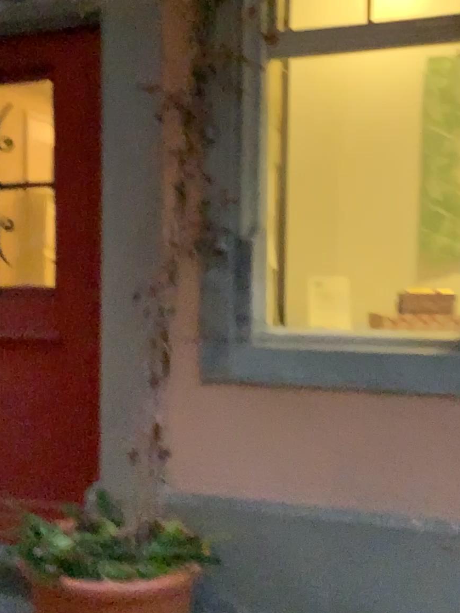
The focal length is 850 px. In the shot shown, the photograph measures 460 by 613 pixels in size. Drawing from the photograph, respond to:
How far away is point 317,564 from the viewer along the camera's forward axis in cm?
259

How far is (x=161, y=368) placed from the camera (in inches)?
108

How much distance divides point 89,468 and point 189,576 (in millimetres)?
766

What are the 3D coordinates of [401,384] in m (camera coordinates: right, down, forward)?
(0.50, 0.23, 2.52)

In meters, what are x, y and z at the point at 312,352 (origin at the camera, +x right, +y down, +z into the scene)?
(0.25, 0.14, 2.60)

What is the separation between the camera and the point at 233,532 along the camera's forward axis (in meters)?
2.69

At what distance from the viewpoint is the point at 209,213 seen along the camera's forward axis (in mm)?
2711

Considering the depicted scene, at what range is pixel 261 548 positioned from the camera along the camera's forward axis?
8.72 ft

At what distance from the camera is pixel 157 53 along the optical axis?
2742 millimetres

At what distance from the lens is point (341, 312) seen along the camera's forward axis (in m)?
3.33

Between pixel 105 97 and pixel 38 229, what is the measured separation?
1799 millimetres

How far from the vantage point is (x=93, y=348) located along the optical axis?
10.1 feet

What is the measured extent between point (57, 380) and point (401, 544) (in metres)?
1.36

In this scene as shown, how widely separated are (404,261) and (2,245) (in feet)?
7.56

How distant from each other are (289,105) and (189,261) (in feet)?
3.50

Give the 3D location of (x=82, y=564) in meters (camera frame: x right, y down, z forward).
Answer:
(-0.42, 0.72, 2.41)

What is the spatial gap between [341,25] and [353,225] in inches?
31.3

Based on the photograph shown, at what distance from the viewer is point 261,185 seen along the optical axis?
2.87 m
